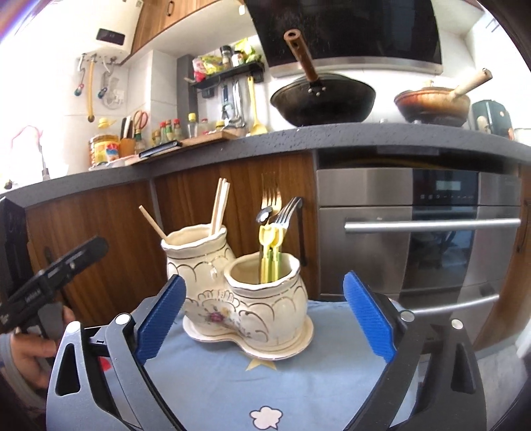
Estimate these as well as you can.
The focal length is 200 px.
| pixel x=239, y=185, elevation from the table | 16.9 centimeters |
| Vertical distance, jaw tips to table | 15.1 centimeters |
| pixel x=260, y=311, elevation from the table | 8.8 centimeters |
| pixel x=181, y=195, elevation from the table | 15.7 centimeters |
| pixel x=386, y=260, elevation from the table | 0.0 centimeters |
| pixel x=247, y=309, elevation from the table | 8.9 centimeters |
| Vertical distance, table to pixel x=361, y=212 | 10.3 centimeters |
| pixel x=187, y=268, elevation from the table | 12.3 centimeters |
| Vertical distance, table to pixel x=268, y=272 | 10.1 centimeters |
